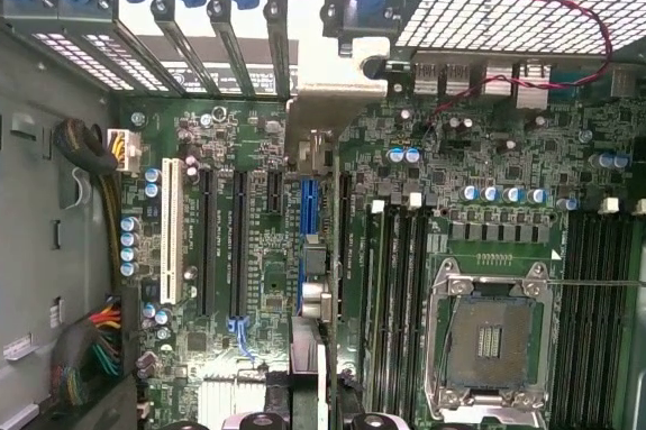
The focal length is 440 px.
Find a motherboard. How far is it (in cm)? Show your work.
Position in the image: (487, 221)
Opposite edges: (137, 292), (635, 292)
Size in pixels = 635 - 137 = 498 px
Real size ~ 30.8 cm
Depth = focal length * real size / size in pixels = 440 * 30.8 / 498 = 27.2 cm
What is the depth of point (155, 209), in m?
0.27
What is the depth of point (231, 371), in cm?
27.8
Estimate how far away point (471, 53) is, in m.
0.23
